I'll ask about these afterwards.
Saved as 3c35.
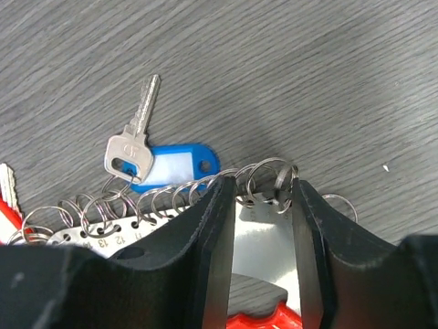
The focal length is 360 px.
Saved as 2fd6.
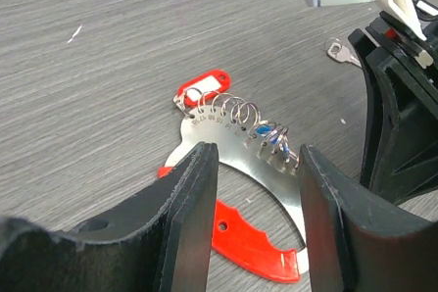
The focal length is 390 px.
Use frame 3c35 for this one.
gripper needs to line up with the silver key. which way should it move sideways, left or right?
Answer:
Left.
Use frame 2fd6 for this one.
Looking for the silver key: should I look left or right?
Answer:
Right.
